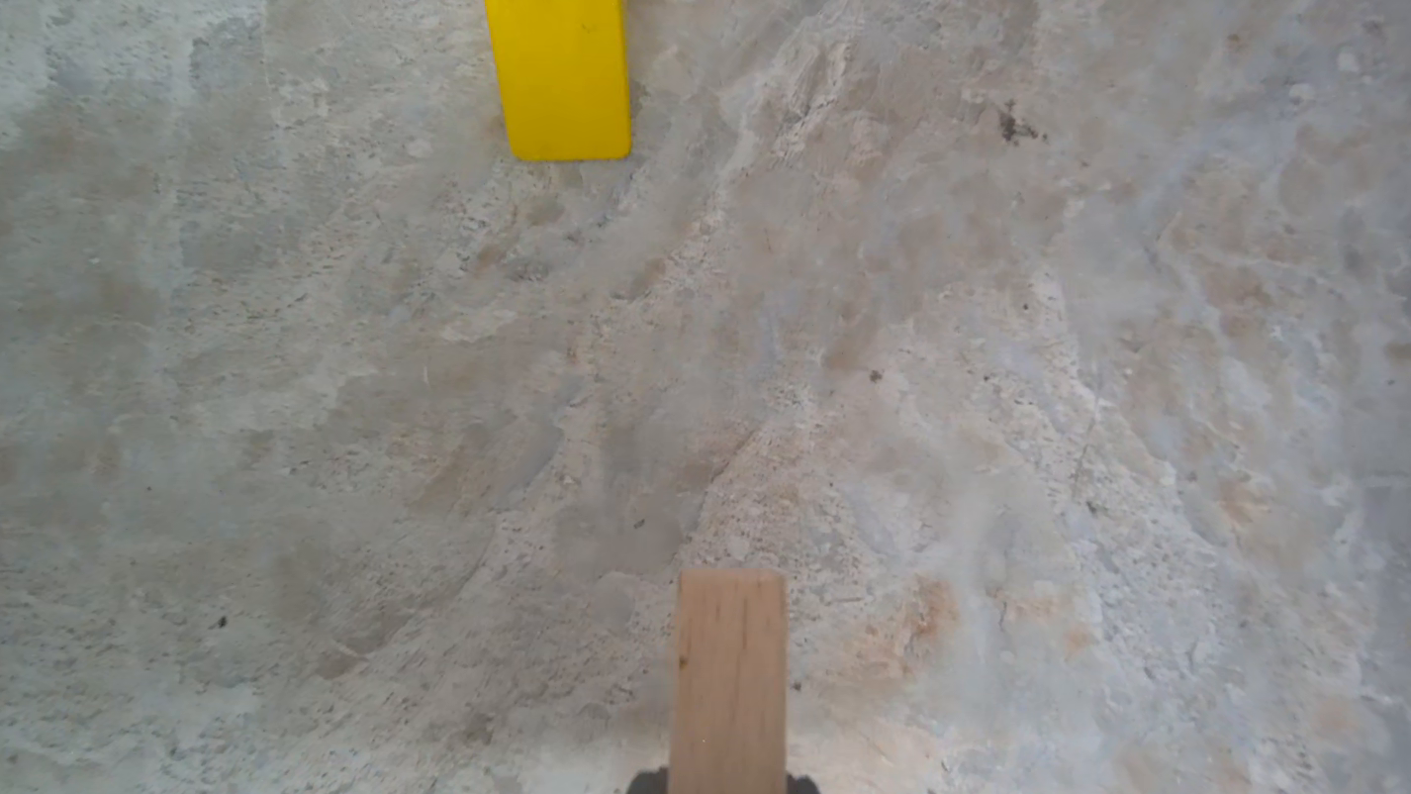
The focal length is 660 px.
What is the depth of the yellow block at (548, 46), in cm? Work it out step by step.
Actual size ~ 2.9 cm
Edges: (492, 51), (624, 41)
Size in pixels = sqrt((624 - 492)**2 + (51 - 41)**2) = 132 px
Depth = focal length * actual size / size in pixels = 660 * 2.9 / 132 = 14.5 cm
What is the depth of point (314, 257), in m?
0.160
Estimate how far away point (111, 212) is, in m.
0.160
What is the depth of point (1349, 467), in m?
0.160
